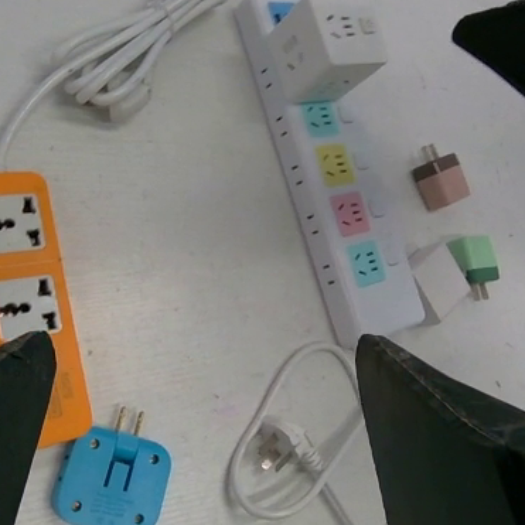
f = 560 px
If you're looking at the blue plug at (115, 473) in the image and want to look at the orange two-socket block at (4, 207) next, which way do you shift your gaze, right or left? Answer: left
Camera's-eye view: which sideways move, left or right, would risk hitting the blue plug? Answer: left
